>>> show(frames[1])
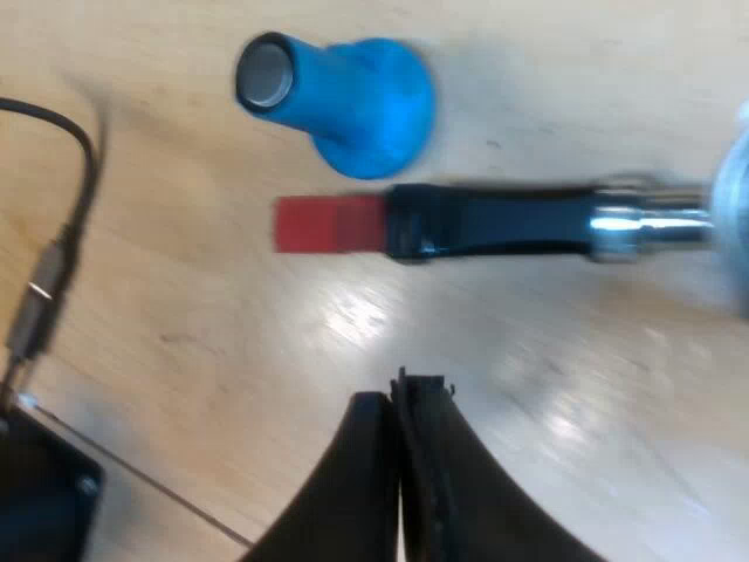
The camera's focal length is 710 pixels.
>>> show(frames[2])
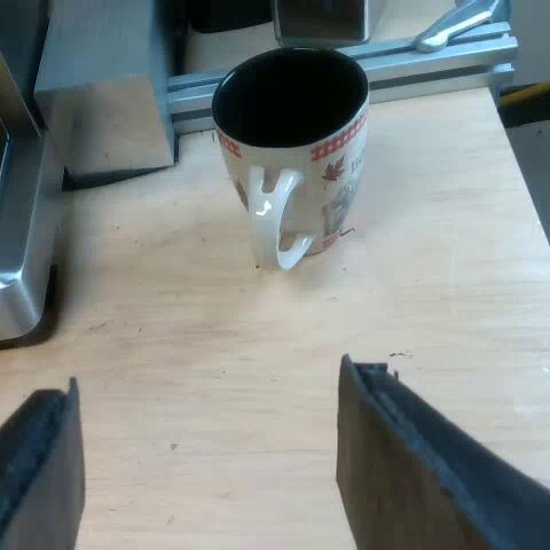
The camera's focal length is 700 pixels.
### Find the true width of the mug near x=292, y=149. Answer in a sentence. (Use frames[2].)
Width-wise, the mug near x=292, y=149 comes in at 3 inches.

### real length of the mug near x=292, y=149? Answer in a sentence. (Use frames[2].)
At full length, the mug near x=292, y=149 measures close to 5 inches.

